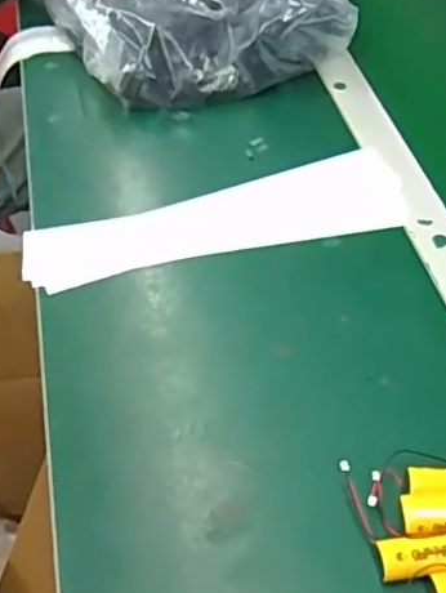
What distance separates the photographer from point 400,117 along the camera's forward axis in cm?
69.8

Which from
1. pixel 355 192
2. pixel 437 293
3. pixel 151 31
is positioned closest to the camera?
pixel 437 293

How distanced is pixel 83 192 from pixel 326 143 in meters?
0.235

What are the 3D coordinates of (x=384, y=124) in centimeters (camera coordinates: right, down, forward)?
(15.1, -16.1, 68.4)

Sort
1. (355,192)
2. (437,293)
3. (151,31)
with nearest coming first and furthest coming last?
(437,293)
(355,192)
(151,31)

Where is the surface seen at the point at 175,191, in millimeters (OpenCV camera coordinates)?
(-45, -101, 696)

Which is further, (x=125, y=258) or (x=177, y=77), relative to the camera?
(x=177, y=77)

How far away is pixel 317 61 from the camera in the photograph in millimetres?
748

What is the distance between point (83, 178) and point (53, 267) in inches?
5.93

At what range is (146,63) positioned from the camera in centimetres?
68.7

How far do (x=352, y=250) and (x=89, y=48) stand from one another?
0.329 meters

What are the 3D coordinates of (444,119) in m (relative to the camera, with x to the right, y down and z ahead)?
(0.212, -0.170, 0.701)

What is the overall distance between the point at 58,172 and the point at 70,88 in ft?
0.336

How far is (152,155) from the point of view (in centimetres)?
70.5

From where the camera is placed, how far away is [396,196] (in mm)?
615

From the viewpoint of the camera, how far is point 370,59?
2.473 feet

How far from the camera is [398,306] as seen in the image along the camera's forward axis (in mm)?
540

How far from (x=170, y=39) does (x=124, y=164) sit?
5.00 inches

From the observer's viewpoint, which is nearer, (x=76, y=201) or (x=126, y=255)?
(x=126, y=255)

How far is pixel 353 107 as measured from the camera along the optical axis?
70.1cm

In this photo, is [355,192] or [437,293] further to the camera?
[355,192]

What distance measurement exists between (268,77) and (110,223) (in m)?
0.225

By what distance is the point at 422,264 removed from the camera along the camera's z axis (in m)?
0.564
